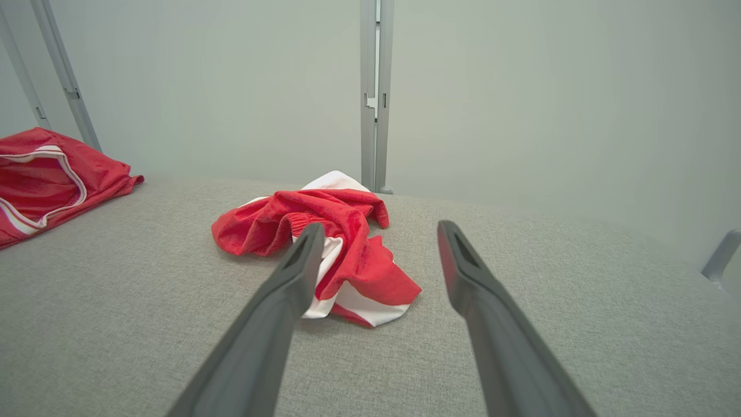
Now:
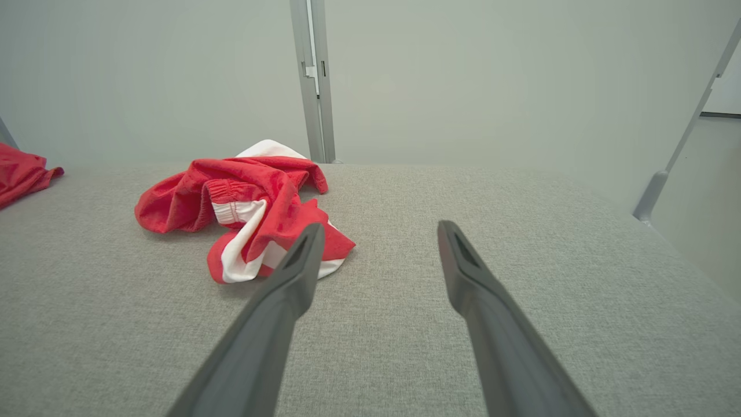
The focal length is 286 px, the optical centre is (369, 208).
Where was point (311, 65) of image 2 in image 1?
[373, 96]
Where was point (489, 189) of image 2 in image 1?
[556, 240]
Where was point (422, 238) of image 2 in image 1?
hidden
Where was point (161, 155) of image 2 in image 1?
[223, 168]
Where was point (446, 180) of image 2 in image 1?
[508, 226]
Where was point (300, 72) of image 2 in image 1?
[362, 101]
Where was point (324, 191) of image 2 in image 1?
[385, 226]
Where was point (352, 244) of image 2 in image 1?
[418, 289]
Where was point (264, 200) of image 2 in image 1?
[340, 238]
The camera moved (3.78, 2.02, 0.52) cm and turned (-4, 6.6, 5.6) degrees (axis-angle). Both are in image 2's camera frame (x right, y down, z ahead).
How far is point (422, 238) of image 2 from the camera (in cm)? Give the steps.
Match in image 1: hidden, so can't triangulate
Depth: about 30.3 cm
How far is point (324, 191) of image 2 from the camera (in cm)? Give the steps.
Match in image 1: (385, 226)
Lens distortion: small
Corrected for the turn = (385, 226) rotated by (4, -6.6, -5.6) degrees = (353, 206)
Parallax in x = 353 - 324 = 29 px
Pixels from centre = 353 - 369 = -16 px
Depth = (focal length * move right - pixels from centre * move ahead) / parallax = (286 * 3.78 - (-16) * 0.52) / 29 = (1081.08 - (-8.32)) / 29 = 1089.4 / 29 = 37.6 cm
